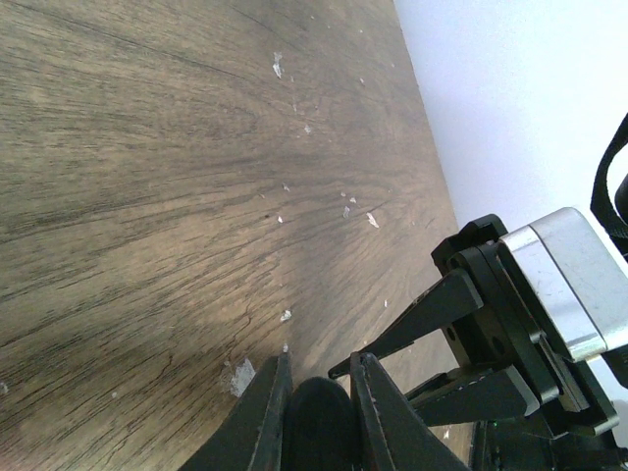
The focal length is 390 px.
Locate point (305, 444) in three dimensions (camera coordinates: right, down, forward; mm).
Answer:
(-2, 39, 72)

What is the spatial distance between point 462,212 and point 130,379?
2.331 feet

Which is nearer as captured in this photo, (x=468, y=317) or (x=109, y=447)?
(x=109, y=447)

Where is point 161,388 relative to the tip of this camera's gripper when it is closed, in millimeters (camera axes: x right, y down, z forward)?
(-53, 16, 34)

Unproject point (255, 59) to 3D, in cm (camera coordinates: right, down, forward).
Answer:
(-3.8, -10.8, 23.1)

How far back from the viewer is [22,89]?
0.369 feet

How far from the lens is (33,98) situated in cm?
11.5

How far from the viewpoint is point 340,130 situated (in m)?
0.32

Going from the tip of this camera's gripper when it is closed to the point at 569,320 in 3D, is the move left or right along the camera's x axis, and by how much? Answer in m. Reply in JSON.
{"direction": "right", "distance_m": 0.078}

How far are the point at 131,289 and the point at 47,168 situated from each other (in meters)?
0.04

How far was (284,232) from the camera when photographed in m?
0.21

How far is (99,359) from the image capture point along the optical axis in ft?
0.37

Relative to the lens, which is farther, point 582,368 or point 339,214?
point 339,214

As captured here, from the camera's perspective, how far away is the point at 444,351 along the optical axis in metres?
0.44

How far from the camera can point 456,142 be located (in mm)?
715

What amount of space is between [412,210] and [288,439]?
40.9cm

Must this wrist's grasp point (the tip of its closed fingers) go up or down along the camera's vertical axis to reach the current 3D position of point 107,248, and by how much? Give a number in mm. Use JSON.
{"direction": "up", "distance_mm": 31}

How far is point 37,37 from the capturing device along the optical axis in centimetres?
12.0

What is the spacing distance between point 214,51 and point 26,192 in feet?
0.41

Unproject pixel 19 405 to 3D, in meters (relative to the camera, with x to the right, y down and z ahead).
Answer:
(-0.074, 0.042, 0.095)

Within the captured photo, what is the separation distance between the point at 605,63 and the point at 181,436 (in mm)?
771

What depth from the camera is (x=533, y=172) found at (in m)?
0.68

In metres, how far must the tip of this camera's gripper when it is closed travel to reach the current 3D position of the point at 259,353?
0.09

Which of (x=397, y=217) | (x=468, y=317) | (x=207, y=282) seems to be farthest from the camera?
(x=397, y=217)

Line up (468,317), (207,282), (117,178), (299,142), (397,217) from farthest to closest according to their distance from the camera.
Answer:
1. (397,217)
2. (299,142)
3. (468,317)
4. (207,282)
5. (117,178)

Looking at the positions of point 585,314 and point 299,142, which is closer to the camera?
point 585,314
